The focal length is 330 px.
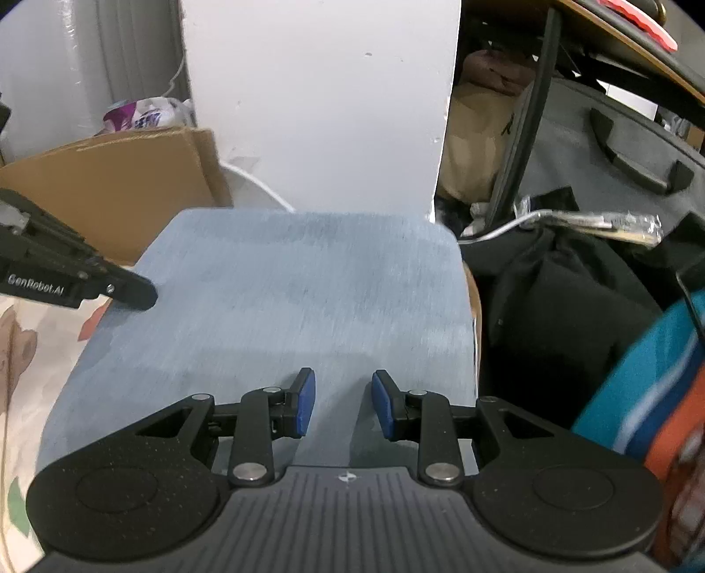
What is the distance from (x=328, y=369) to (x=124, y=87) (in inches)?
25.47

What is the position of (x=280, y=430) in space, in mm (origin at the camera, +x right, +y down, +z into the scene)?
(-22, 40, 93)

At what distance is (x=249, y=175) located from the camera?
0.301 metres

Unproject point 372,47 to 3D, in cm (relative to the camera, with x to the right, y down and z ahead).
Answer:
(1.7, -19.7, 19.9)

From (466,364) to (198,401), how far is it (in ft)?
0.443

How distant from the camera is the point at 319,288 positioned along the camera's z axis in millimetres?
195

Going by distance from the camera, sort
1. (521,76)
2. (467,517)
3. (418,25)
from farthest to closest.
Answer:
(521,76) > (418,25) > (467,517)

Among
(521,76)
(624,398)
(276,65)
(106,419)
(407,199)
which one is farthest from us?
(521,76)

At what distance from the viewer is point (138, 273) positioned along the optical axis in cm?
20.3

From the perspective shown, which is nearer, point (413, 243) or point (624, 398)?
point (624, 398)

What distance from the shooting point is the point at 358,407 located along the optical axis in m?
0.139

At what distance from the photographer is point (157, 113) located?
0.320 meters

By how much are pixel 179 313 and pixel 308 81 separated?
0.681 feet

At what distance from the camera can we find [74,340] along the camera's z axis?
0.324 meters

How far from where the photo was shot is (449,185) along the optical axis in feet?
1.704

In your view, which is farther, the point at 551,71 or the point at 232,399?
the point at 551,71

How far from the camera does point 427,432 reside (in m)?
0.073

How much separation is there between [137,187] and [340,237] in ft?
0.897

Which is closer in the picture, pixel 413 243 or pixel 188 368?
pixel 188 368

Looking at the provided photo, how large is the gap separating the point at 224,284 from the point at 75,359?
1.009 ft

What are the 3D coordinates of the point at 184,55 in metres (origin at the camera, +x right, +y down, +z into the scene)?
(-0.156, -0.229, 0.213)

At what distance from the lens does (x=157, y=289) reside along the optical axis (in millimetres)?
194

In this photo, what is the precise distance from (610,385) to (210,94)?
363 millimetres
